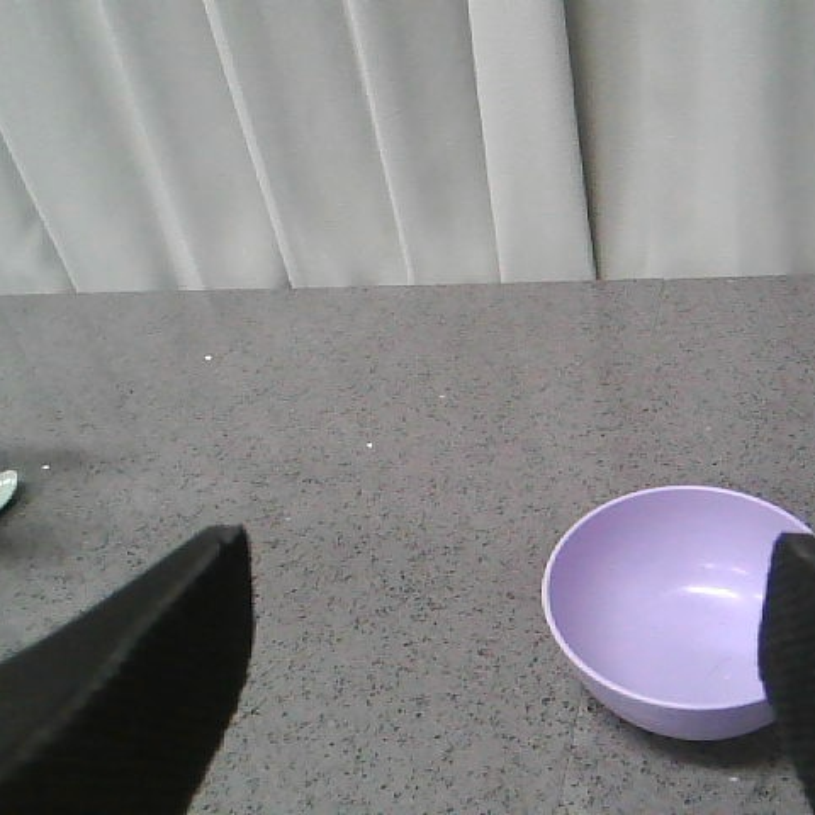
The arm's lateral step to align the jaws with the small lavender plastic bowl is 7.4 cm to the right.
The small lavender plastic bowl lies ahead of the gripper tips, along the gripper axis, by 26.4 cm.
